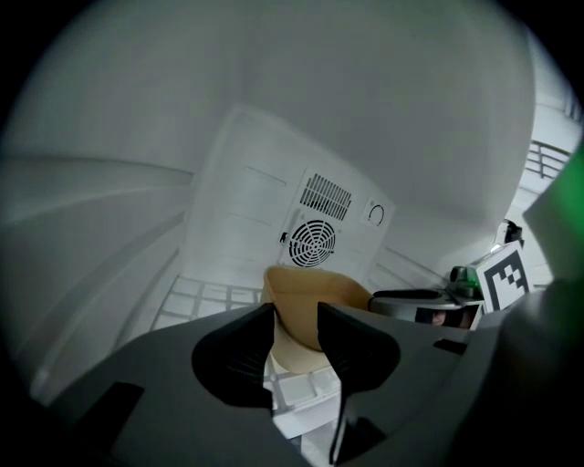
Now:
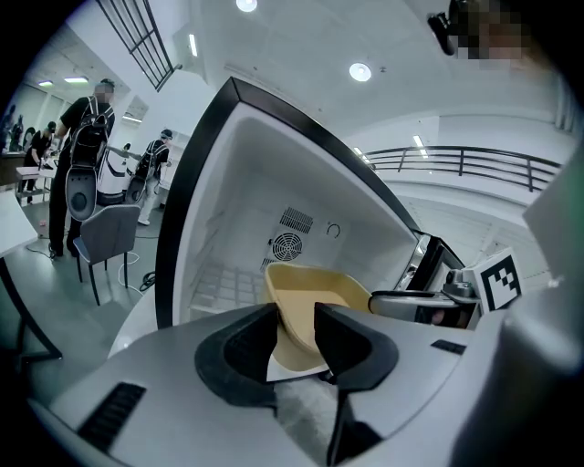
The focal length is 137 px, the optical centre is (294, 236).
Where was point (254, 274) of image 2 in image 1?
[257, 290]
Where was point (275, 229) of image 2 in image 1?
[292, 214]
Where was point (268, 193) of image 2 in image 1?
[280, 146]
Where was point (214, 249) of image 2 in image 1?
[184, 256]
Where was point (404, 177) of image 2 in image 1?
hidden
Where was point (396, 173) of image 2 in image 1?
hidden
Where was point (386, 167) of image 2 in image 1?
hidden
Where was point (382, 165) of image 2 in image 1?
hidden
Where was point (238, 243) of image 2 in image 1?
[226, 242]
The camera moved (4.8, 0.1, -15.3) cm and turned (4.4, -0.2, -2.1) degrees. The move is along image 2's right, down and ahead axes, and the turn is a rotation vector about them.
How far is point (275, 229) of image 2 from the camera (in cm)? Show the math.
Same point in image 1: (292, 214)
Lens distortion: small
Corrected for the turn = (292, 214) rotated by (-4.4, 0.2, 2.1) degrees = (293, 225)
Shift in x = 293 - 275 = 18 px
Pixels from centre = 293 - 294 = -1 px
Depth = (focal length * move right - pixels from centre * move ahead) / shift = (137 * 4.8 - (-1) * (-15.3)) / 18 = (657.6 - 15.3) / 18 = 642.3 / 18 = 35.7 cm
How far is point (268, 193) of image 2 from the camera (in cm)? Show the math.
Same point in image 1: (280, 146)
Lens distortion: too large to triangulate
Depth: about 31.4 cm
